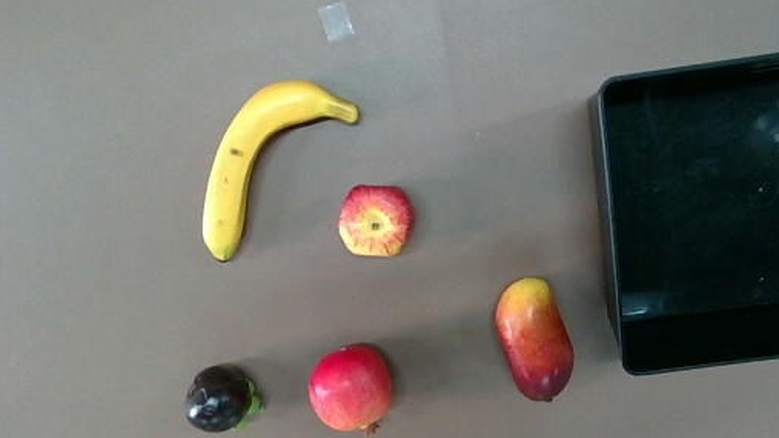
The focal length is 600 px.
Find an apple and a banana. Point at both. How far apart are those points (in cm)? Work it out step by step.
Apple: at (378, 212), depth: about 51.0 cm
Banana: at (281, 105), depth: about 51.4 cm
Difference in the image plane: about 12.6 cm
Depth difference = 51.4 - 51.0 = 0.4 cm
Total distance = sqrt(difference in the image plane^2 + depth difference^2) = sqrt(12.6^2 + 0.4^2) = 12.6 cm
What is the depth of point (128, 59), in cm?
53.1
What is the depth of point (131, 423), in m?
0.619
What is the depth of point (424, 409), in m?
0.619
